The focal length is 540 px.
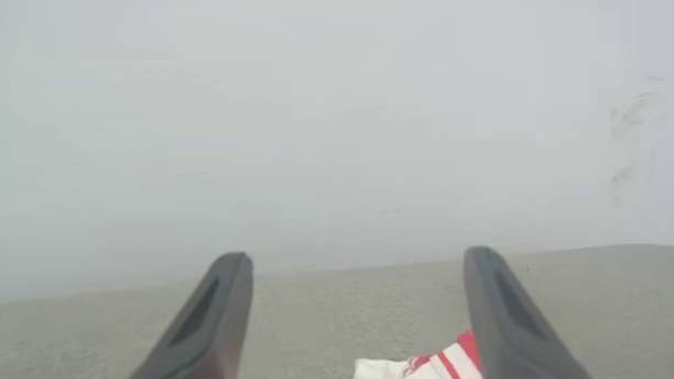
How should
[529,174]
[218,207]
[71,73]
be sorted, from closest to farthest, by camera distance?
[71,73], [218,207], [529,174]

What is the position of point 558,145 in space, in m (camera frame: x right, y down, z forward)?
(0.305, -0.062, 0.723)

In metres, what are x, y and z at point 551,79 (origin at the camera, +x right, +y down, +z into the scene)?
(0.277, -0.143, 0.682)

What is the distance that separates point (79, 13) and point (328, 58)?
233 mm

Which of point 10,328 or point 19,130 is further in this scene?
point 19,130

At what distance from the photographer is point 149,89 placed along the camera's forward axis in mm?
538

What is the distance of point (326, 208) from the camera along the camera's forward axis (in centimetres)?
64.3

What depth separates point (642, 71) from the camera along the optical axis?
0.725 metres

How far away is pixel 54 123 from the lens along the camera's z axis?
1.713 ft

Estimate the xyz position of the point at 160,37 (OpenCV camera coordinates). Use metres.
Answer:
(-0.164, -0.141, 0.527)

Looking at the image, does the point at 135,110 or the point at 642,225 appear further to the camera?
the point at 642,225

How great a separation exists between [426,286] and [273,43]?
0.948ft

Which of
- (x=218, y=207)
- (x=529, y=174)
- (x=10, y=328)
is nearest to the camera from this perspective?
(x=10, y=328)

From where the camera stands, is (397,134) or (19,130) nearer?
(19,130)

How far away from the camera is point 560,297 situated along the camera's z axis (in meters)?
0.455

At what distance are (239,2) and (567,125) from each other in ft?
1.483

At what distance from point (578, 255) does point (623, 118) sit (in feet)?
0.965

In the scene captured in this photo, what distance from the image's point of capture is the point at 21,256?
553mm

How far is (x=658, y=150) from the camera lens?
31.07 inches

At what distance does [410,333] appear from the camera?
1.257 feet

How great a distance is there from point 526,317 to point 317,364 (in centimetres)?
28.2

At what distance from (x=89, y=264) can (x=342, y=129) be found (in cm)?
30.4

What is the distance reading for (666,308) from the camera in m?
0.456
